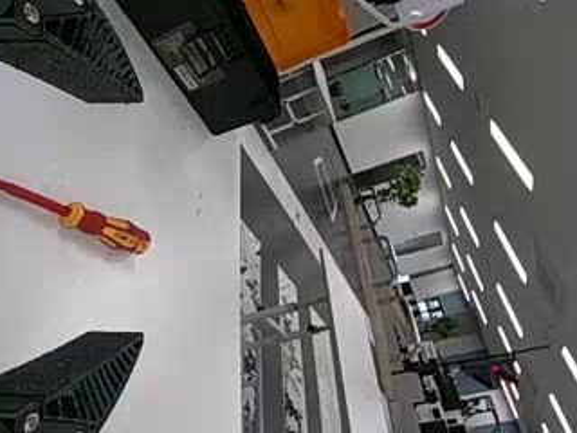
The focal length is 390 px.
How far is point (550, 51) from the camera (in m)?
3.447
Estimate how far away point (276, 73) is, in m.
0.859
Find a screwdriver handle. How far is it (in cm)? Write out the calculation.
Location: (119, 235)
Edge pixels: (65, 214), (148, 245)
Span in the image = sqrt((148 - 65)**2 + (245 - 214)**2) = 89 px
True span ~ 9.5 cm
Depth = focal length * true span / span in the image = 390 * 9.5 / 89 = 41.6 cm
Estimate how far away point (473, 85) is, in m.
5.952
